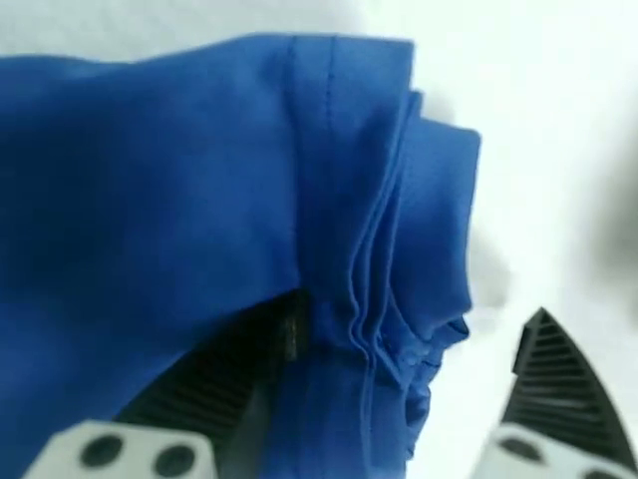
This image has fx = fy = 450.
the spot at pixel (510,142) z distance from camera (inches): 4.0
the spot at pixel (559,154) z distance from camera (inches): 4.0
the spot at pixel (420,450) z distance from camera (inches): 5.8
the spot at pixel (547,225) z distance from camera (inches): 4.3
